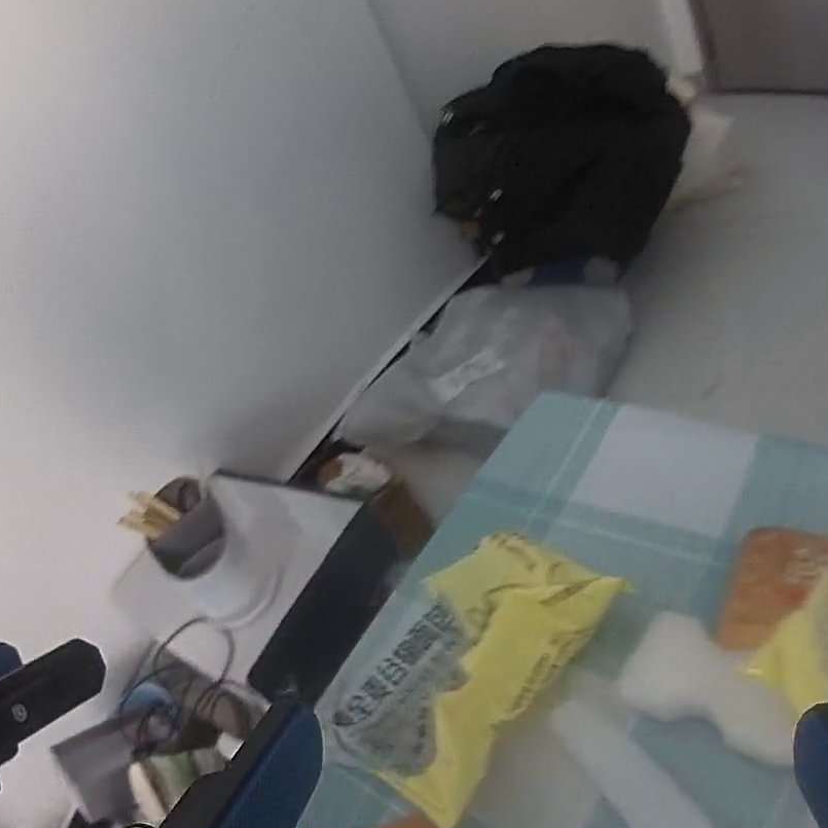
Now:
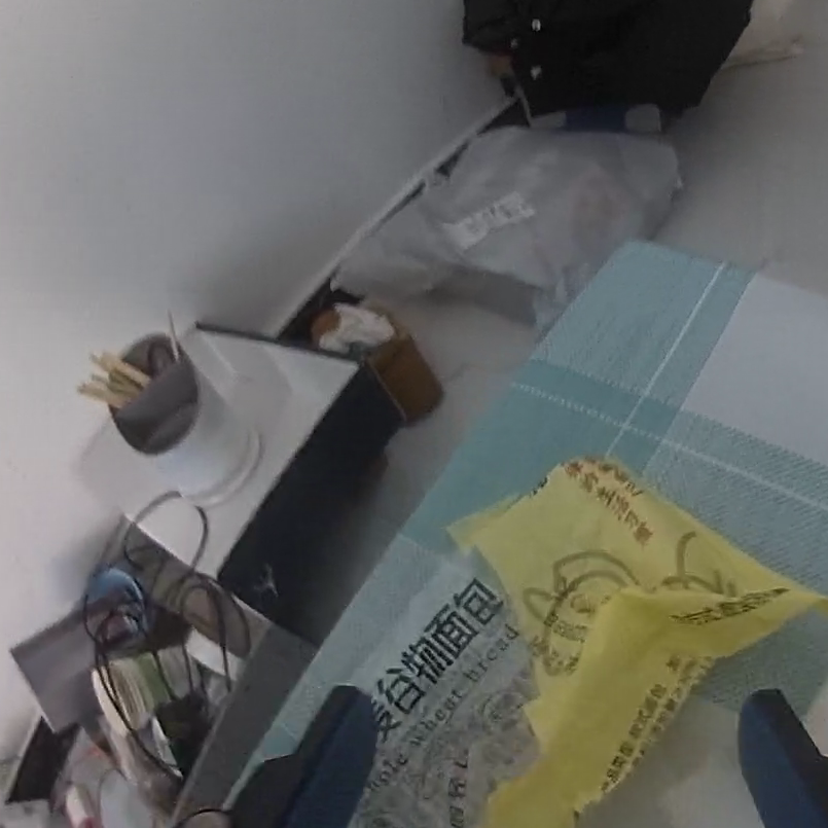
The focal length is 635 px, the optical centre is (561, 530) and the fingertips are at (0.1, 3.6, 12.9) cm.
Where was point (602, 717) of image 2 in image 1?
[507, 669]
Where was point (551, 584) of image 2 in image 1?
[483, 605]
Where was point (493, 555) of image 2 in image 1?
[447, 591]
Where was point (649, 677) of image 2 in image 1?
[538, 648]
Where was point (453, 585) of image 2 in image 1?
[423, 610]
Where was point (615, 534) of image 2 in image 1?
[518, 571]
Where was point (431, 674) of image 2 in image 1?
[411, 660]
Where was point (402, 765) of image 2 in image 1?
[391, 714]
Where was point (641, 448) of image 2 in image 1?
[543, 526]
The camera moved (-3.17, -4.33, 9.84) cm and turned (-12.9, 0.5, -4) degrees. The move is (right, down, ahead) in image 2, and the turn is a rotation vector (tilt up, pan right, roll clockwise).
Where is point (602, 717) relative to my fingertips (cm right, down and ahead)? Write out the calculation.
In image 1: (507, 669)
Lens distortion: small
With the camera's turn undone = (507, 669) rotated by (12.9, -0.5, 4) degrees = (498, 520)
Disparity in y = 520 − 717 = -197 px
Pixels from centre = 520 − 530 = -10 px
Depth = (focal length × move down − pixels from centre × move ahead) ÷ disparity = (635 × (-4.33) − (-10) × 9.84) ÷ (-197) = (-2749.55 − (-98.4)) ÷ (-197) = -2651.15 ÷ (-197) = 13.5 cm
Right of the camera = (x − centre x) × depth ÷ focal length = (602 − 561) × 13.5 ÷ 635 = 0.9 cm
Down from the camera = (y − centre y) × depth ÷ focal length = (717 − 530) × 13.5 ÷ 635 = 4.0 cm
Offset = (right, down, depth) − fingertips = (0.9, 4.0, 13.5) − (0.1, 3.6, 12.9) = (0.8, 0.4, 0.6) cm
Between the fingers? yes
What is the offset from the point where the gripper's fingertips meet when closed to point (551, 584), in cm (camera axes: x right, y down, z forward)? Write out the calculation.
In image 1: (483, 605)
Lens distortion: small
With the camera's turn undone = (483, 605) rotated by (12.9, -0.5, 4) degrees = (477, 456)
Disparity in y = 456 − 584 = -128 px
Pixels from centre = 456 − 530 = -74 px
Depth = (focal length × move down − pixels from centre × move ahead) ÷ disparity = (635 × (-4.33) − (-74) × 9.84) ÷ (-128) = (-2749.55 − (-728.16)) ÷ (-128) = -2021.39 ÷ (-128) = 15.8 cm
Right of the camera = (x − centre x) × depth ÷ focal length = (551 − 561) × 15.8 ÷ 635 = -0.2 cm
Down from the camera = (y − centre y) × depth ÷ focal length = (584 − 530) × 15.8 ÷ 635 = 1.3 cm
Offset = (right, down, depth) − fingertips = (-0.2, 1.3, 15.8) − (0.1, 3.6, 12.9) = (-0.3, -2.3, 2.9) cm
Between the fingers? no
